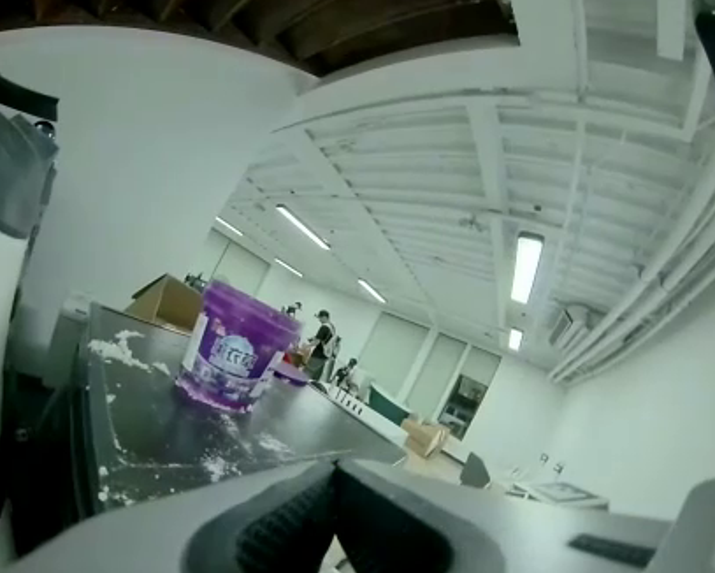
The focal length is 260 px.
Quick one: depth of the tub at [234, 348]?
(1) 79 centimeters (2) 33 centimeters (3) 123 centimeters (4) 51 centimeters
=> 2
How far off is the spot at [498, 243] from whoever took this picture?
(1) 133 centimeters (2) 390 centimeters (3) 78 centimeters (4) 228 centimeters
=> 4
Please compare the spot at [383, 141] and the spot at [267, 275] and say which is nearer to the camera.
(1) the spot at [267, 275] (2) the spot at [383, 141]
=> 2
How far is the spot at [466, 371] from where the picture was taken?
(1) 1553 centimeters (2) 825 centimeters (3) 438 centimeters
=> 3
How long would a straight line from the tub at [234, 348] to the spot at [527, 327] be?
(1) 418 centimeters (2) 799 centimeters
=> 1
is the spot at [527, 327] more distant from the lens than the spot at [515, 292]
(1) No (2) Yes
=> 2
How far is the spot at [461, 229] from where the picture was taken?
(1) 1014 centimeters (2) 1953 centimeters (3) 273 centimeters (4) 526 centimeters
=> 3
